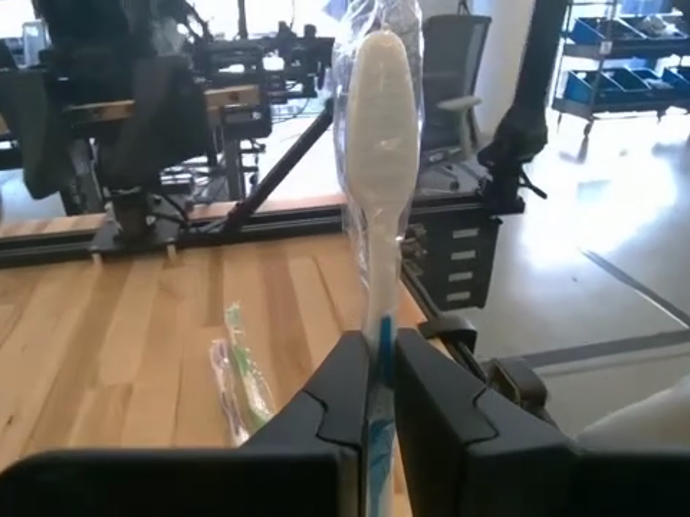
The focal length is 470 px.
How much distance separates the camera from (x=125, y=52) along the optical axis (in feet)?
0.921

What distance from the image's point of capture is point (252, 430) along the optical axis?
0.399 meters

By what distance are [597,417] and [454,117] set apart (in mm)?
1539

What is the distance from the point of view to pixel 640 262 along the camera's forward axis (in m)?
2.385

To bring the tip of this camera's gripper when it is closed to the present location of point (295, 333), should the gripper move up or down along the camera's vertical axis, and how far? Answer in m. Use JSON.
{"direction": "down", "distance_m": 0.064}

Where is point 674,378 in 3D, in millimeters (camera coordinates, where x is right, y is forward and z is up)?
(1164, 1637, -424)

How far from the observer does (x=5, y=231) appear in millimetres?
768

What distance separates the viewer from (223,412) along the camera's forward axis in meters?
0.419

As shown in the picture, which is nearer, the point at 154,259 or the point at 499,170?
the point at 154,259

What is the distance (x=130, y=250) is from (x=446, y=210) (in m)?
0.503

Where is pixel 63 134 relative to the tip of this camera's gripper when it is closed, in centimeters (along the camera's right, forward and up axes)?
(-17.3, 15.9, 9.3)

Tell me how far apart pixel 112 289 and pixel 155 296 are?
0.229 feet

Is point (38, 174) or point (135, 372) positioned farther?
point (135, 372)

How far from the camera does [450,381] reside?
0.077 m

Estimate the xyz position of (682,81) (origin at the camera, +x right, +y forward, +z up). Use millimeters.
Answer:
(3061, 4237, 1613)

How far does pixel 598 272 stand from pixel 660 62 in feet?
10.228

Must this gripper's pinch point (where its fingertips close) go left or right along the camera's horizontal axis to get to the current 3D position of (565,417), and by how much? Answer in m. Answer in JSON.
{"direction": "right", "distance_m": 0.694}

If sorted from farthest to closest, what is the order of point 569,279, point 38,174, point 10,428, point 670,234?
point 670,234 > point 569,279 > point 10,428 > point 38,174

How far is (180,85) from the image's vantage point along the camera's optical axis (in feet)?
0.864

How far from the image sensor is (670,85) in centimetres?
423.3

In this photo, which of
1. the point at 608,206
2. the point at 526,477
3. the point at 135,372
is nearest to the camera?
the point at 526,477

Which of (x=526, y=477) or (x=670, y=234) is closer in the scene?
(x=526, y=477)

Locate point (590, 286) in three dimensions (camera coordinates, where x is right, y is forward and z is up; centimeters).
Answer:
(114.6, 218.1, -13.1)

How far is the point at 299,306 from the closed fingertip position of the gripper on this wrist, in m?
0.466

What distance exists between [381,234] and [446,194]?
2.526 ft

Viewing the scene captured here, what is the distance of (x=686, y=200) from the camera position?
3102 mm

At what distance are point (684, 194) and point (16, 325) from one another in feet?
12.632
